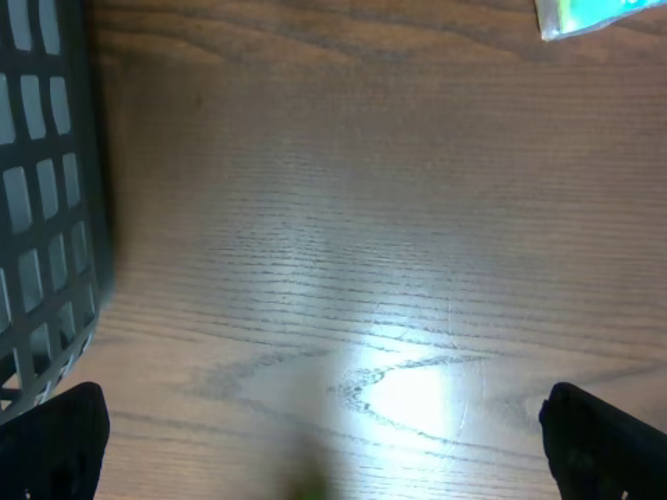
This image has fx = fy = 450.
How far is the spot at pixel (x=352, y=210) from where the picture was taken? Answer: 10.7 inches
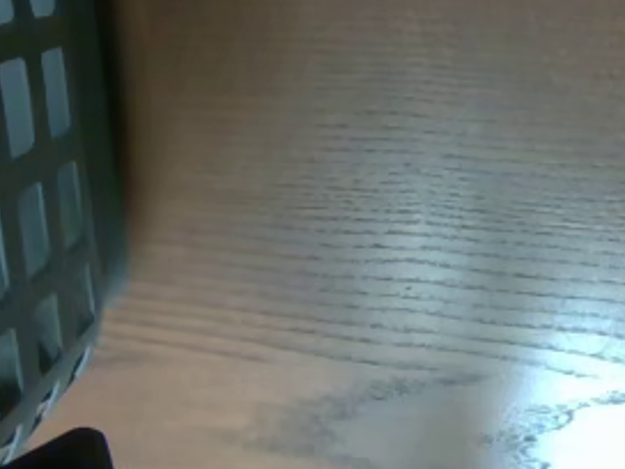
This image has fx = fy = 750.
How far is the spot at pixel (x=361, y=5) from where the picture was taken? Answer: 10.3 inches
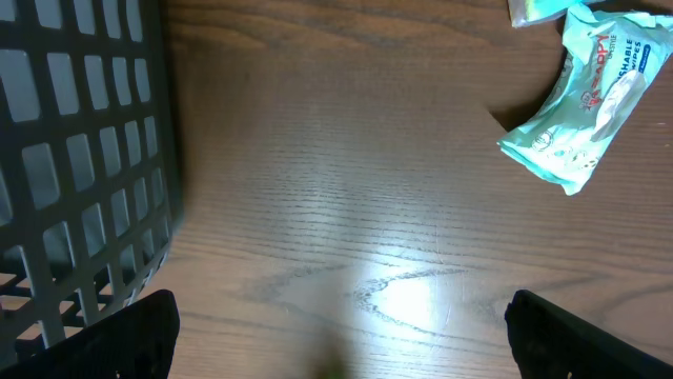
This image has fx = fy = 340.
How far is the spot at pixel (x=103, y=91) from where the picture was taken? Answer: 7.0 inches
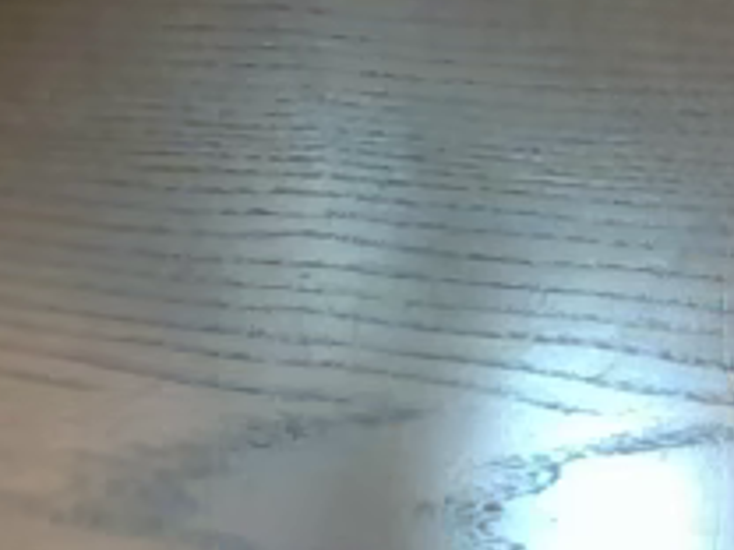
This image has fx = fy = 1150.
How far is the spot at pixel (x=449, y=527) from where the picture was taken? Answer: 12.8 inches
